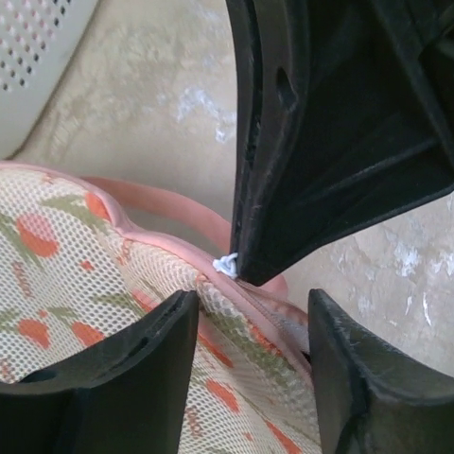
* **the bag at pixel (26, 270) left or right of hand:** Left
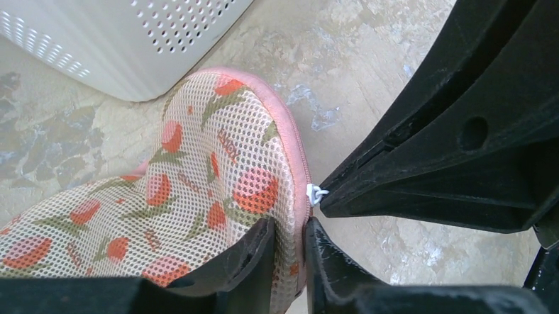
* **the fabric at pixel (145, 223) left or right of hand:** Left
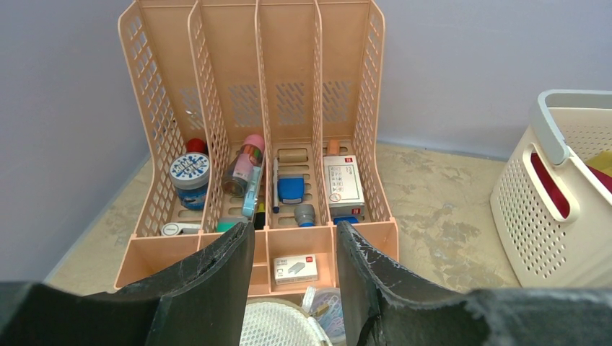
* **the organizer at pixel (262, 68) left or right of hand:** Left
